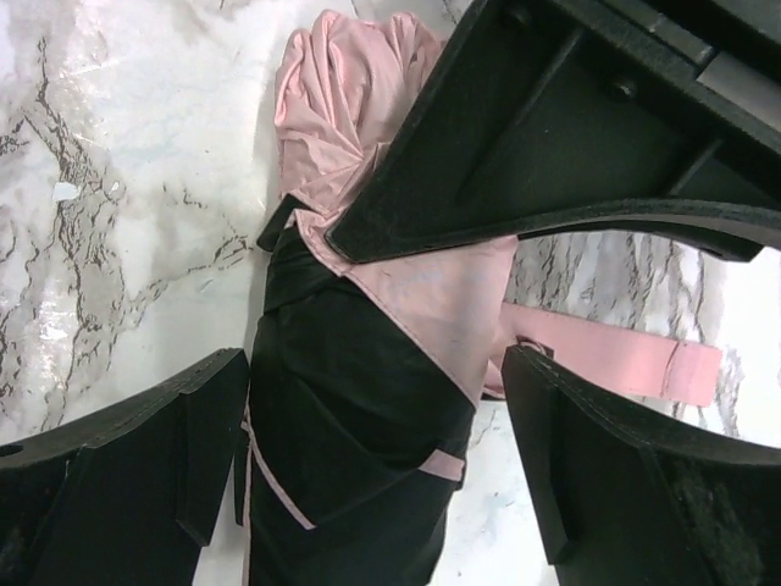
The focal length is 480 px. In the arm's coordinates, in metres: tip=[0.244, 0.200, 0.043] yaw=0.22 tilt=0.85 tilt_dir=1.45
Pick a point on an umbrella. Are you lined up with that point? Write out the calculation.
Umbrella: pixel (366, 452)
Going straight down, the gripper lands at: (374, 359)
Gap right in the image ≈ -0.009 m
Gap up in the image ≈ -0.022 m
Image right, in the arm's axes = (cos(yaw), sin(yaw)) = (cos(0.22), sin(0.22)) = (0.976, 0.218)
Image up, in the arm's axes = (-sin(yaw), cos(yaw)) = (-0.218, 0.976)
Move = gap right × image right + gap up × image up = -0.009 × (0.976, 0.218) + (-0.022) × (-0.218, 0.976) = (-0.004, -0.023) m
Goal = tip + move = (0.244, 0.200) + (-0.004, -0.023) = (0.240, 0.177) m
Length of the move = √((-0.004)² + (-0.023)²) = 0.023 m
Lined up (within 0.02 m)? 0.023 ≥ 0.02, so no
